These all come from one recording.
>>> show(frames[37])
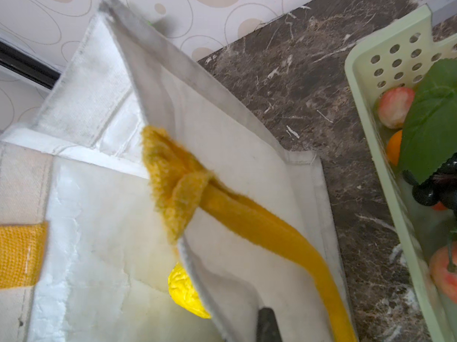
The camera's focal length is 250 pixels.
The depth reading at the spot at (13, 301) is 7 inches.
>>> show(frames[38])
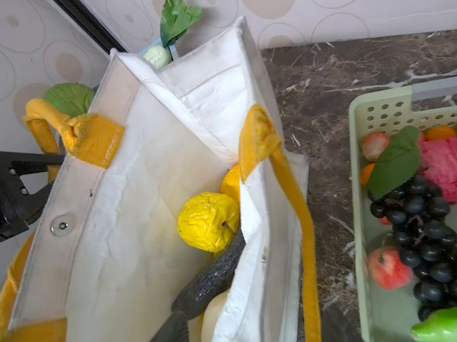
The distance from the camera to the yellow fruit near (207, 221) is 11 inches.
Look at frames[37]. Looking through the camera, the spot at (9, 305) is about 7 inches away.
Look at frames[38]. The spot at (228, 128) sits 10 inches from the camera.
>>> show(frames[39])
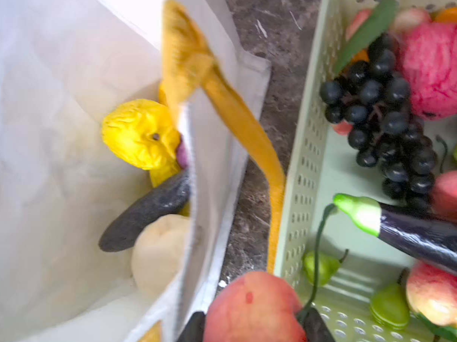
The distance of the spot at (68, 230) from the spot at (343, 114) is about 11 inches.
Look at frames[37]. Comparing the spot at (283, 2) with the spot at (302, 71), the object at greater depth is the spot at (283, 2).
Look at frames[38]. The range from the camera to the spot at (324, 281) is 11 inches.
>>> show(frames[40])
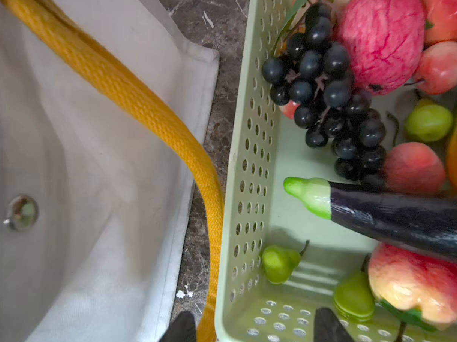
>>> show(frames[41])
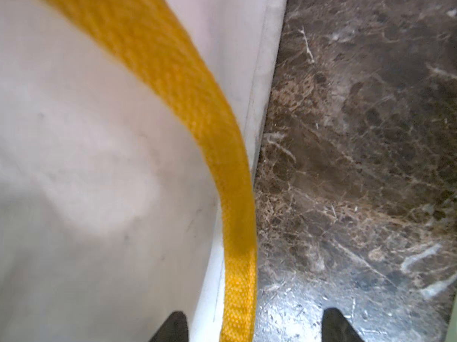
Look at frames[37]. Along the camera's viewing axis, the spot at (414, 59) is 8 inches out.
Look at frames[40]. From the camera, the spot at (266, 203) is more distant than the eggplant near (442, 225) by 4 inches.
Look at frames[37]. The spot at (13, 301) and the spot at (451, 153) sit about 12 inches from each other.
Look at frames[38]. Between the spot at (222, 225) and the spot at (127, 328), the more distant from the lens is the spot at (222, 225).
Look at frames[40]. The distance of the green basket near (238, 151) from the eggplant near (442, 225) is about 5 inches.
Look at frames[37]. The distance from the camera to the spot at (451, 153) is 5 inches.
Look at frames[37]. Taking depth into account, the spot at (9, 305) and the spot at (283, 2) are 18 inches apart.
